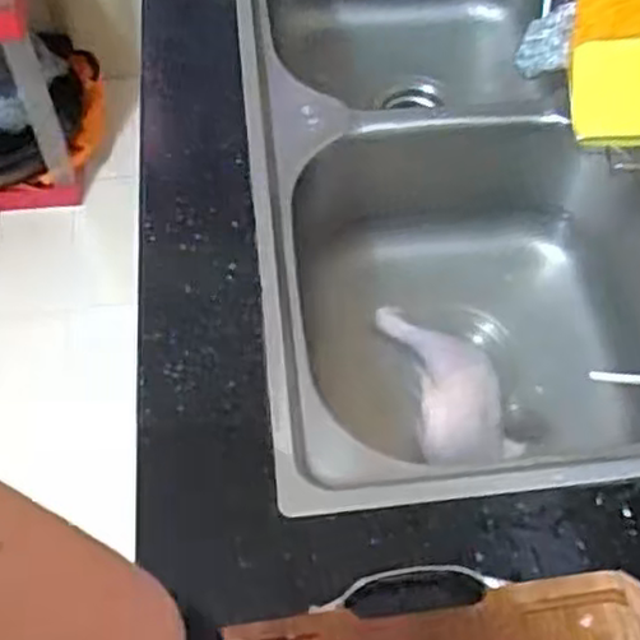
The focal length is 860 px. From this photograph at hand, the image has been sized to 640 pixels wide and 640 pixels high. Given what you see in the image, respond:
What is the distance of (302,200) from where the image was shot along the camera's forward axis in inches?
31.03

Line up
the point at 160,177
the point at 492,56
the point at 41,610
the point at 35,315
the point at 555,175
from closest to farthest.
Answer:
the point at 41,610
the point at 160,177
the point at 555,175
the point at 492,56
the point at 35,315

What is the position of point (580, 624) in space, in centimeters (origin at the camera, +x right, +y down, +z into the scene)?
(14.8, 17.2, 48.9)

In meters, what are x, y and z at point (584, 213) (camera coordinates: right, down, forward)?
(0.251, -0.101, 0.800)

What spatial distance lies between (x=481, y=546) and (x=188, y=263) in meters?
0.301

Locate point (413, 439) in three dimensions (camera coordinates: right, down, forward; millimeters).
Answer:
(81, 103, 746)

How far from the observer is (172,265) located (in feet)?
2.191

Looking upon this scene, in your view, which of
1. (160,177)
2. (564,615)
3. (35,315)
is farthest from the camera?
(35,315)

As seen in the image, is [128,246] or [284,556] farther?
[128,246]

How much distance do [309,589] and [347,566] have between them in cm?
2.8

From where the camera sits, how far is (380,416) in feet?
2.543

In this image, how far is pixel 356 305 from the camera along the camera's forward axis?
32.90 inches

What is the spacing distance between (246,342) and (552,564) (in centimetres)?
25.1

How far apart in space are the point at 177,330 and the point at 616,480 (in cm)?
31.9

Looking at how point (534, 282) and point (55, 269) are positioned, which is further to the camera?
point (55, 269)

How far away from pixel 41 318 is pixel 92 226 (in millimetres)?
235

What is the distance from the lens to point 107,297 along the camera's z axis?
166.9 centimetres

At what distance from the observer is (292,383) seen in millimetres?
631

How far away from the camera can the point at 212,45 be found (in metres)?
0.794

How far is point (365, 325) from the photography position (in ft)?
2.746

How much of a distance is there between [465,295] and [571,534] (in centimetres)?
33.8

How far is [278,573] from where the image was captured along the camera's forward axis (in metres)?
0.549

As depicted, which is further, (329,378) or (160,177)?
(329,378)
